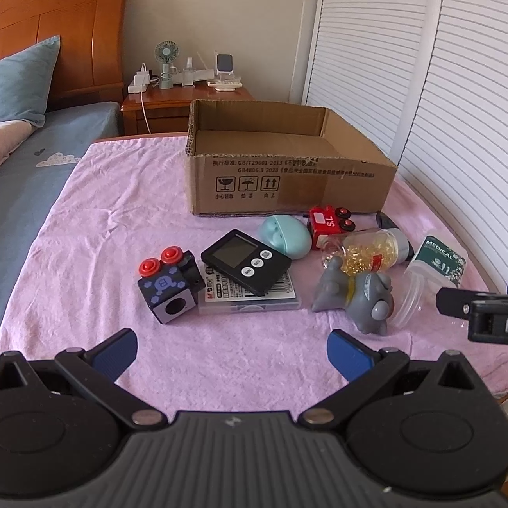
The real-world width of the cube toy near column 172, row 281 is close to 4.9 cm.
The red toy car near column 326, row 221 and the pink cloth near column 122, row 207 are 23.4 cm apart.
